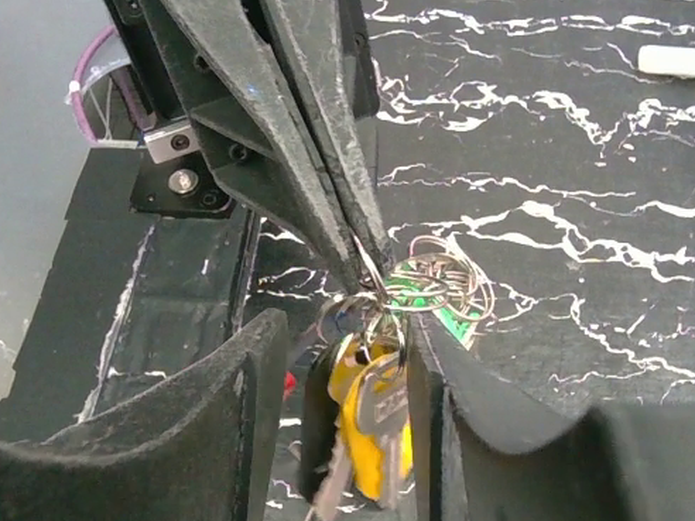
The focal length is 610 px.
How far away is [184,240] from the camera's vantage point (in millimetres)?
408

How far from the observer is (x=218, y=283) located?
1.282 feet

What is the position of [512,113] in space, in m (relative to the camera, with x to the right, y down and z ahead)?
(0.123, -0.110, 0.451)

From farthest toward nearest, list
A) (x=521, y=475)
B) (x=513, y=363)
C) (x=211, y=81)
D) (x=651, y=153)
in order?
(x=651, y=153) > (x=513, y=363) > (x=211, y=81) > (x=521, y=475)

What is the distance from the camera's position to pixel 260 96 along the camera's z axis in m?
0.141

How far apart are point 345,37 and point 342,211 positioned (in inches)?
2.57

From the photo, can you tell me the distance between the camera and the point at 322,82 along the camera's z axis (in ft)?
0.463

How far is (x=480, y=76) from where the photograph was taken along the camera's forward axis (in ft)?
1.548

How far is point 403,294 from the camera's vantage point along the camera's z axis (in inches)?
5.82

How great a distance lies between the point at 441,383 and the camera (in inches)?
3.68

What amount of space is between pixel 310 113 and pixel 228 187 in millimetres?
54

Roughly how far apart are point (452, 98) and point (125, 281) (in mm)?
268

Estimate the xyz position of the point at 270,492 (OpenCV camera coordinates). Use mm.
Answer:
(-40, 120, 323)

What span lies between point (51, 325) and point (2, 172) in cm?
13.9

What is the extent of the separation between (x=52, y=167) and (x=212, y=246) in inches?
5.53

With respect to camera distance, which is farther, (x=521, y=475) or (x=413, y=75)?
(x=413, y=75)

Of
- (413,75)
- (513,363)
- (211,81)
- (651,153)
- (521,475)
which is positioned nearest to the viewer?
(521,475)

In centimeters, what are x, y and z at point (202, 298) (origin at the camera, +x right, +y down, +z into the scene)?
(-8.9, 2.4, 38.6)

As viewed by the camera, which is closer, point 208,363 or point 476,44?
point 208,363

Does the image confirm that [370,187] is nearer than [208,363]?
No

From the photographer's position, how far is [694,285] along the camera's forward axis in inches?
14.58

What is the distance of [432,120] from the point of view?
451mm

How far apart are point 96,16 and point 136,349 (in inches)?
12.67
